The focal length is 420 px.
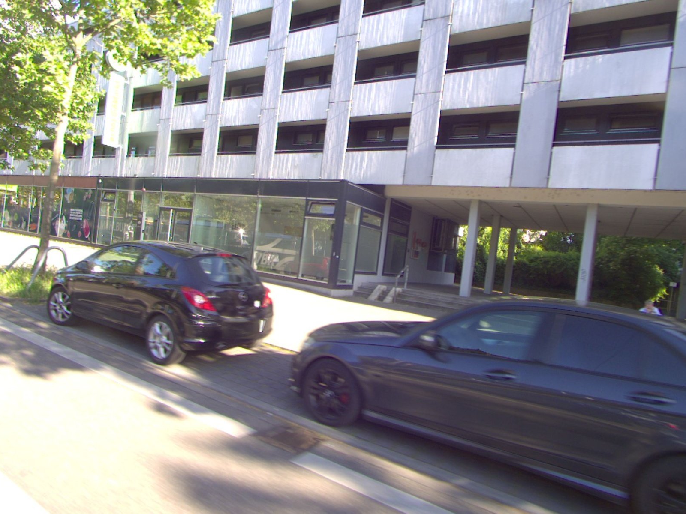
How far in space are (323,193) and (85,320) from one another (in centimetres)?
1027

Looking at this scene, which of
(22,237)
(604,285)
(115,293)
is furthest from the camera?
(604,285)

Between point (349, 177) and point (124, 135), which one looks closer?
point (349, 177)

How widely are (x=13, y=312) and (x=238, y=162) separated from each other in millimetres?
15322

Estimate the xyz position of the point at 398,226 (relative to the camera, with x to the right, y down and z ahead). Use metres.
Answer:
(2.61, -1.36, 19.93)

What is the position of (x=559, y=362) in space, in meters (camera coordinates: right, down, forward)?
(1.68, 0.79, 3.26)

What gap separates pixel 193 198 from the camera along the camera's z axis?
2244 centimetres

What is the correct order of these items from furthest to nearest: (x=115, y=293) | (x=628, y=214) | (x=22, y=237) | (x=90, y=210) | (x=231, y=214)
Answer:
(x=22, y=237) > (x=90, y=210) > (x=231, y=214) > (x=628, y=214) > (x=115, y=293)

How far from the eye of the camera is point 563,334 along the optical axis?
326 centimetres

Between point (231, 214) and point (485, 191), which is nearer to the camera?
point (485, 191)

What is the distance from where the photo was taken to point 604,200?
14.3m

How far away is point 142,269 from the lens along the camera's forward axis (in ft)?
18.7

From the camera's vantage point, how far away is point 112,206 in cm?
2447

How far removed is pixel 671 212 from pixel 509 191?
518 centimetres

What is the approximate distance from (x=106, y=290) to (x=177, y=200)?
18971 mm

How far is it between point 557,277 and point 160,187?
25426mm

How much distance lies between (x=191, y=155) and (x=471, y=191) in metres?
15.1

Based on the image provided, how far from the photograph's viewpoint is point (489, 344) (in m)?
4.68

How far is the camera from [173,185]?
20.6m

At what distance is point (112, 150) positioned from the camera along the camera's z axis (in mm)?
29670

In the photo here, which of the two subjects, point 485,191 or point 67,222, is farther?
point 67,222

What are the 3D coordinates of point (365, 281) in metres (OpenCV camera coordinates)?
(0.93, 1.00, 17.60)

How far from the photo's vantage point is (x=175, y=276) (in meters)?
5.31
